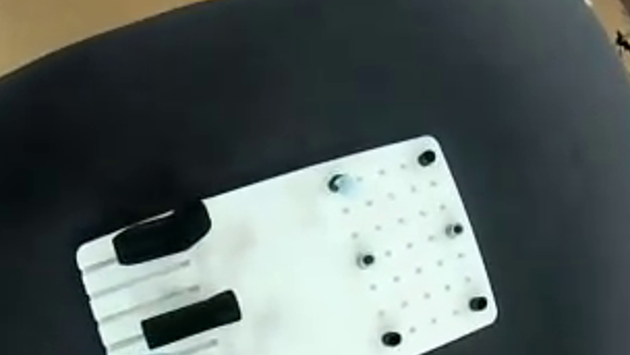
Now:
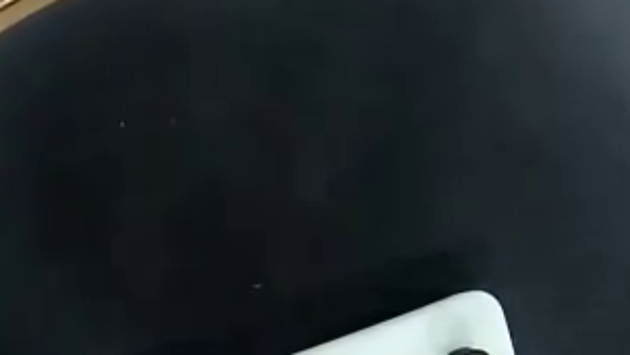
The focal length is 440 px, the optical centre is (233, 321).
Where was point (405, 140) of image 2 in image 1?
[399, 84]
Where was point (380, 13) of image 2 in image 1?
[389, 32]
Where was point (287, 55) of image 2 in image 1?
[351, 46]
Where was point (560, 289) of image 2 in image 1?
[465, 144]
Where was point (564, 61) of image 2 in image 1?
[471, 56]
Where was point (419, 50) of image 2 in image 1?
[405, 50]
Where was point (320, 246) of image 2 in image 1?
[369, 118]
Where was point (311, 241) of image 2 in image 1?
[366, 117]
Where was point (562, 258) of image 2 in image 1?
[465, 133]
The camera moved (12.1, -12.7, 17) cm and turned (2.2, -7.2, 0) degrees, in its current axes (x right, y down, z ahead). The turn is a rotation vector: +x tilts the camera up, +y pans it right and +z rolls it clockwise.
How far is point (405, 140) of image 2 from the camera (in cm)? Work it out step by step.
In image 1: (399, 84)
Lens distortion: too large to triangulate
Estimated depth: about 13.1 cm
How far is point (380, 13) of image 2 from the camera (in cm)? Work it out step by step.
In image 1: (389, 32)
Lens distortion: too large to triangulate
Estimated depth: about 13.3 cm
